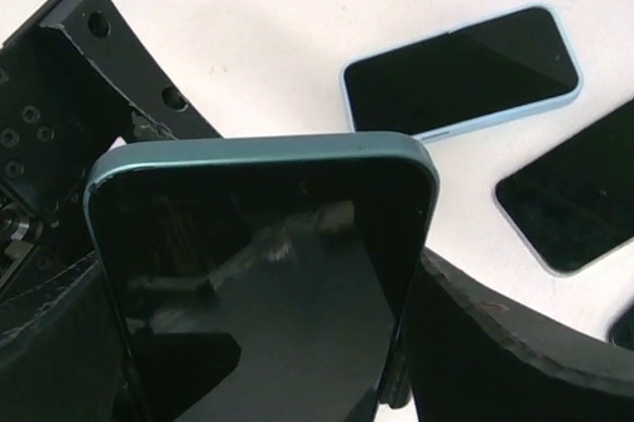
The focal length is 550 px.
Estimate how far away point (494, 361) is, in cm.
8.5
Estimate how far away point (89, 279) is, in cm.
11.1
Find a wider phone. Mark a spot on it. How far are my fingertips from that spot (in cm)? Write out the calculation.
Where the fingertips would meet: at (268, 250), depth: about 14.9 cm
Wider phone: at (259, 231), depth: about 10.9 cm
Forward = object depth - fingertip depth = 10.9 - 14.9 = -4.0 cm
Right of the fingertips: about -0.2 cm
Down from the fingertips: about -0.9 cm
Straight-line distance = sqrt(forward^2 + right^2 + down^2) = sqrt((-4.0)^2 + (-0.2)^2 + (-0.9)^2) = 4.1 cm
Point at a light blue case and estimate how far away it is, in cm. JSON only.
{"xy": [557, 101], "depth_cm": 35.5}
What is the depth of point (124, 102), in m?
0.17
